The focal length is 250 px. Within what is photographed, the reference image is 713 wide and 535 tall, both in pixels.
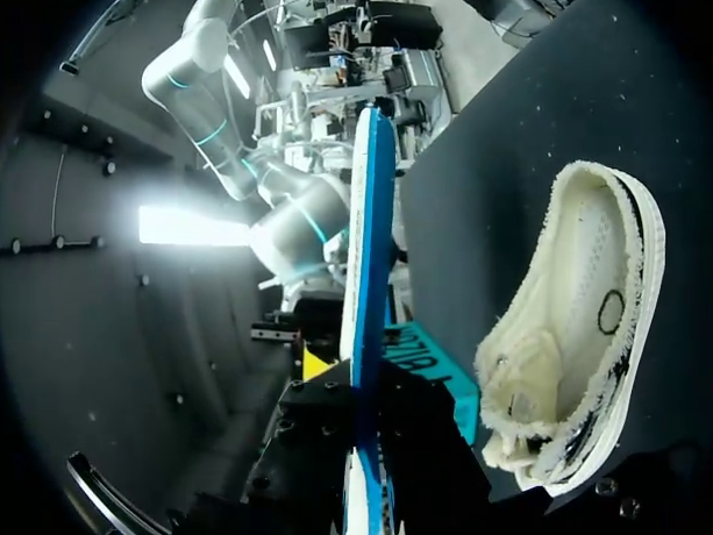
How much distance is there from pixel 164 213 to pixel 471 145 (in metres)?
2.19

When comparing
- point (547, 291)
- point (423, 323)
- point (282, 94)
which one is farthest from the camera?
point (282, 94)

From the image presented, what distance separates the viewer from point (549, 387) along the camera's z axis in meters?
0.12

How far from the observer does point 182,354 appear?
7.786 ft

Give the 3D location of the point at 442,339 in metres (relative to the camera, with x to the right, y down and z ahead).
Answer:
(0.176, 0.146, 0.468)

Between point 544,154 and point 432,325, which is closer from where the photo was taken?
point 544,154

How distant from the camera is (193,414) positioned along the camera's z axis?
2.28m

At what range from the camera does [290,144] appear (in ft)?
4.83

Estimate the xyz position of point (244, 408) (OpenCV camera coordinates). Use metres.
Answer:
(-1.881, 2.328, 3.300)

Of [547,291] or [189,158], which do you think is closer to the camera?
[547,291]

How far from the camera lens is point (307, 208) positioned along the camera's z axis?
347 millimetres

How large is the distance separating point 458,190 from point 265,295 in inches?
202.73

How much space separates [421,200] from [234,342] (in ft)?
13.70

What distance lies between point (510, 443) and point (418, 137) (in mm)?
2492

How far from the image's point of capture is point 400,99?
5.905 ft

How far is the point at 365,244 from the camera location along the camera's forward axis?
77 mm

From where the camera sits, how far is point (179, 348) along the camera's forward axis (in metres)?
2.35

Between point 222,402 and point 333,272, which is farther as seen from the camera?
point 222,402

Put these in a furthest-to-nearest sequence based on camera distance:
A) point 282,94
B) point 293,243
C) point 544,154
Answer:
point 282,94 → point 293,243 → point 544,154

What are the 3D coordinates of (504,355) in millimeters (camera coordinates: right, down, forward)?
(90, 53, 124)

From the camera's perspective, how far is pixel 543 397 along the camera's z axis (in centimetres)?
12.0

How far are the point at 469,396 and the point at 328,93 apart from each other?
6.994 feet

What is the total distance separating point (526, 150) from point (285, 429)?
261 millimetres
